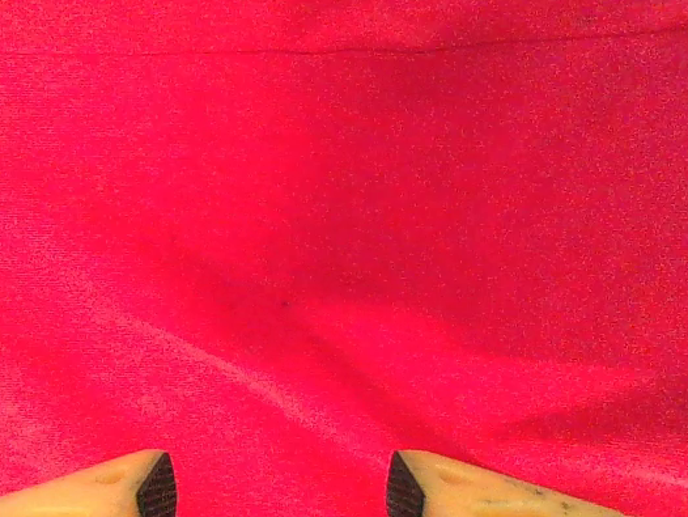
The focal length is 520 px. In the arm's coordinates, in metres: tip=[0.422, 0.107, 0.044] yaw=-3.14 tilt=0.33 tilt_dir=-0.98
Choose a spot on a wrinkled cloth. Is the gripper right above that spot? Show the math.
Wrinkled cloth: pixel (288, 224)
Where the gripper would land: (306, 404)
Gap right in the picture ≈ -0.005 m
Gap up in the picture ≈ 0.044 m
Picture right, in the arm's axes = (cos(yaw), sin(yaw)) = (cos(-3.14), sin(-3.14)) = (-1.000, -0.002)
Picture up, in the arm's axes = (-sin(yaw), cos(yaw)) = (0.002, -1.000)
Move = gap right × picture right + gap up × picture up = -0.005 × (-1.000, -0.002) + 0.044 × (0.002, -1.000) = (0.005, -0.044) m
New position = tip + move = (0.422, 0.107) + (0.005, -0.044) = (0.427, 0.063) m
Length of the move = √(0.005² + (-0.044)²) = 0.044 m
Lined up (within 0.02 m)? 0.044 ≥ 0.02, so no
